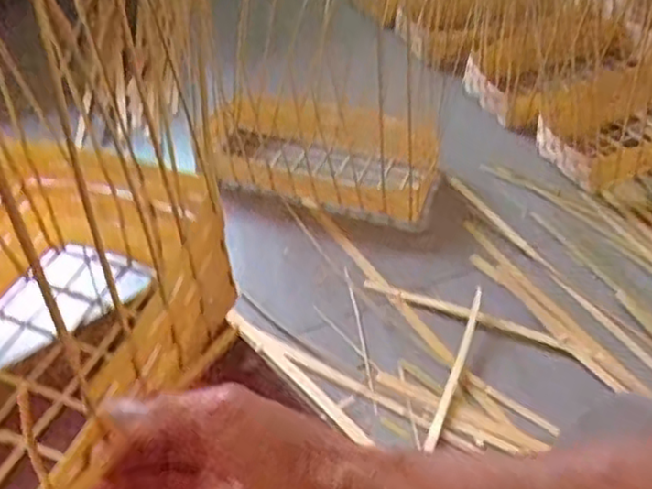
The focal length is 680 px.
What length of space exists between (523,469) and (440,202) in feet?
2.916

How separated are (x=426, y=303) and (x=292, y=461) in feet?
2.486

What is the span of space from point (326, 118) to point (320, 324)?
47.3 cm

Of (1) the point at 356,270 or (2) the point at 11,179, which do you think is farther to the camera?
(1) the point at 356,270

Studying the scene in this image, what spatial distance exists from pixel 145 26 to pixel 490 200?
0.822 metres

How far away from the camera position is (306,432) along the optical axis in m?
0.309

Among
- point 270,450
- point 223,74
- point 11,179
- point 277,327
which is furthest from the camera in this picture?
point 223,74

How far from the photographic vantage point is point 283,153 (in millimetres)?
1253

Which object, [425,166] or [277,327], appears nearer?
[277,327]

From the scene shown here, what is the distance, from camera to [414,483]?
0.290m

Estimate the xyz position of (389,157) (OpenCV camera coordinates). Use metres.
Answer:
(0.120, -0.163, 1.283)

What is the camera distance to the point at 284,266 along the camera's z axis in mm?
1117

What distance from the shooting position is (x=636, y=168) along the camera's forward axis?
1.190 metres

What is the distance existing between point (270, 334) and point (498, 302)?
0.346m

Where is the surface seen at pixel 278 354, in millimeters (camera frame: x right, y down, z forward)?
(-67, 157, 969)

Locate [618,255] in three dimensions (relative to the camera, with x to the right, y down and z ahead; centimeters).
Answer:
(47.6, 1.7, 110.6)

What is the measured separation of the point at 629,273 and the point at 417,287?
34.2 cm

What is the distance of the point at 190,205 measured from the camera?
1.620ft

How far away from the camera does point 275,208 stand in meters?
1.199

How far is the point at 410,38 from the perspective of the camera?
1.771 metres

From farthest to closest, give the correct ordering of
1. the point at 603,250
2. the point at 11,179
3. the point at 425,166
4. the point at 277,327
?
the point at 425,166 > the point at 603,250 > the point at 277,327 > the point at 11,179

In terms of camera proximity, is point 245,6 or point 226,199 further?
point 245,6

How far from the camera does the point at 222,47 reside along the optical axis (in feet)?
4.482
